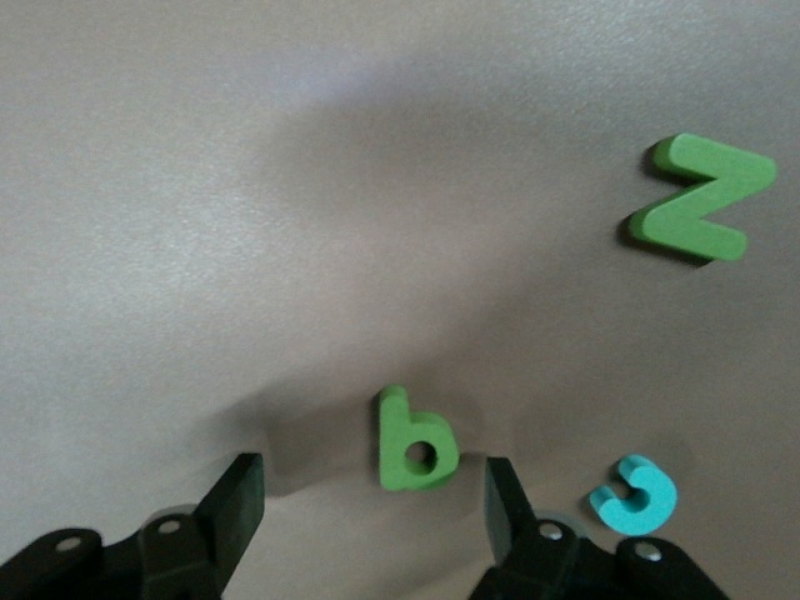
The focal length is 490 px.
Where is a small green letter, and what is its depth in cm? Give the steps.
Pixel: (404, 428)
Edges: (380, 438), (454, 438)
Span in the image = 454 − 380 = 74 px
True span ≈ 2.2 cm
Depth = focal length × true span / span in the image = 490 × 2.2 / 74 = 14.6 cm
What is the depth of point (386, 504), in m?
0.160
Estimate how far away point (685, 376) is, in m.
0.153
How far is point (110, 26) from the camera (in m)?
0.124
